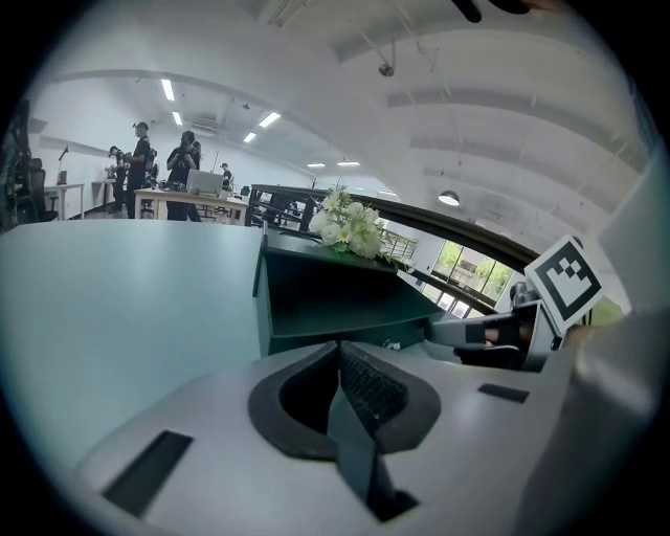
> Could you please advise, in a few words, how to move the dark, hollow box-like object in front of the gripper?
Grip an edge and move slowly
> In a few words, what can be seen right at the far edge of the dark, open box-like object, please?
A bunch of white flowers
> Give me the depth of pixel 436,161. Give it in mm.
The camera is 3305 mm from pixel 436,161.
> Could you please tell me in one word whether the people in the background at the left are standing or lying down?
Standing
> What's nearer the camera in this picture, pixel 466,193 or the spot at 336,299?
It looks like the spot at 336,299 is nearer.
